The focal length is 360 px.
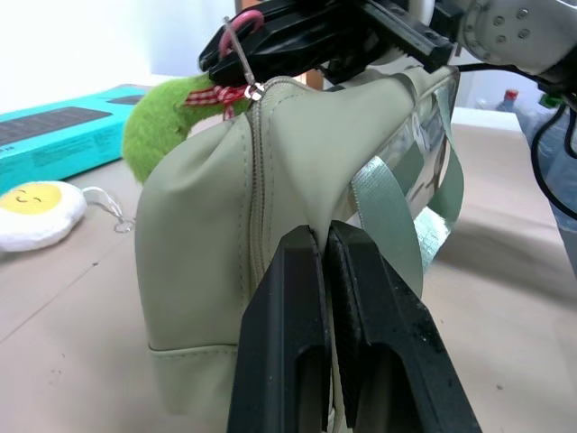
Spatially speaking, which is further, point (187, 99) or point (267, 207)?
point (187, 99)

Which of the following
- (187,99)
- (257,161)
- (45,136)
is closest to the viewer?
(257,161)

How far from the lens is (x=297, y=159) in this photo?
4.34 inches

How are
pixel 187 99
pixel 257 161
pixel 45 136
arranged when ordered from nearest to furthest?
pixel 257 161, pixel 187 99, pixel 45 136

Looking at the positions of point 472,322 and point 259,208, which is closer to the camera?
point 259,208

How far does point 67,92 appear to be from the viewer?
0.687m

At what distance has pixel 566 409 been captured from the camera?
0.669 feet

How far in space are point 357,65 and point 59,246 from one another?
0.992ft

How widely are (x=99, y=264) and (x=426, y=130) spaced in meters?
0.278

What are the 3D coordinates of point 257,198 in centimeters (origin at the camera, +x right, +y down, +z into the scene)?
(-1.0, -0.6, 12.0)

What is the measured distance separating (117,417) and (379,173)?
198 mm

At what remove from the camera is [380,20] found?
159 mm

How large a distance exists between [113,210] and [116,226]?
3.2cm

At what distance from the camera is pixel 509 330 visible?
24.9 cm

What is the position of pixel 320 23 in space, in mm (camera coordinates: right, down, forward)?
(15, -88, 161)

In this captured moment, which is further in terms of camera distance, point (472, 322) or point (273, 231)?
point (472, 322)

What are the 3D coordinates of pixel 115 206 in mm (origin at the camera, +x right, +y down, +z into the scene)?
(-183, -10, 376)

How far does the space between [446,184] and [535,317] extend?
126 millimetres

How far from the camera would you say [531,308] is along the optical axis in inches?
10.49

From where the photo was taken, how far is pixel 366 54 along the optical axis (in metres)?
0.188

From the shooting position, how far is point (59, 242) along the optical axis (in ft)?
1.080

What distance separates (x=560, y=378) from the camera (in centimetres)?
22.0

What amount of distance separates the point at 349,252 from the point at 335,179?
3.6cm
